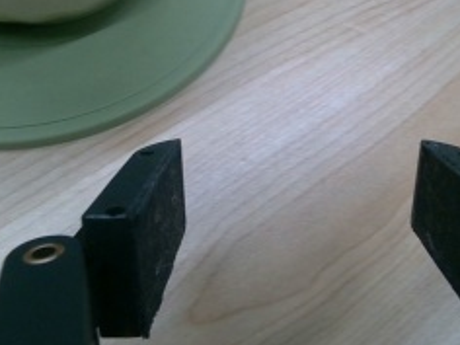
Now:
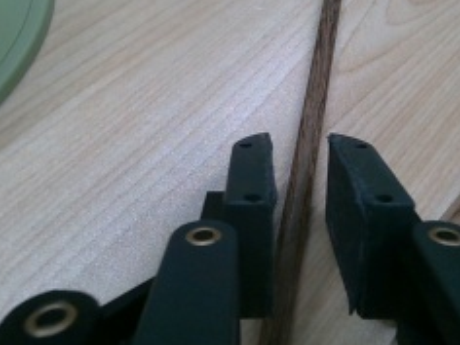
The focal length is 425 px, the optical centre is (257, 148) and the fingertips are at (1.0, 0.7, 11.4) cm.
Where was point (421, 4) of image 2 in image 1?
out of view
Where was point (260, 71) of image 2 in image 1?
[420, 80]
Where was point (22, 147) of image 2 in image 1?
[223, 107]
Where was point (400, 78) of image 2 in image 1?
out of view
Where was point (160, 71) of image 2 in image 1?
[335, 65]
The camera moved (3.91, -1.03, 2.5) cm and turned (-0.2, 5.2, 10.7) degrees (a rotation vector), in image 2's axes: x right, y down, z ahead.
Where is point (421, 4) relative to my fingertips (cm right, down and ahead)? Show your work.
In image 1: out of view, so can't triangulate
Estimated depth ≈ 15.5 cm
Right of the camera = (x - centre x) * depth / focal length = (421 - 257) * 15.5 / 425 = 6.0 cm
Down from the camera = (y - centre y) * depth / focal length = (4 - 148) * 15.5 / 425 = -5.3 cm
From the fingertips = (right, down, depth) - fingertips = (6.0, -5.3, 15.5) - (1.0, 0.7, 11.4) = (5.0, -6.0, 4.1) cm
Between the fingers? no
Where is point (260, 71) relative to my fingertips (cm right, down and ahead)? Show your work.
In image 1: (420, 80)
Lens distortion: small
With the camera's turn undone = (420, 80) rotated by (0.2, -5.2, -10.7) degrees = (362, 56)
Parallax in x = 362 - 260 = 102 px
Pixels from centre = 362 - 257 = 105 px
Depth = (focal length * move right - pixels from centre * move ahead) / parallax = (425 * 3.91 - 105 * 2.5) / 102 = (1661.75 - 262.5) / 102 = 1399.25 / 102 = 13.7 cm
Right of the camera = (x - centre x) * depth / focal length = (260 - 257) * 13.7 / 425 = 0.1 cm
Down from the camera = (y - centre y) * depth / focal length = (71 - 148) * 13.7 / 425 = -2.5 cm
From the fingertips = (right, down, depth) - fingertips = (0.1, -2.5, 13.7) - (1.0, 0.7, 11.4) = (-0.9, -3.2, 2.3) cm
Between the fingers? no
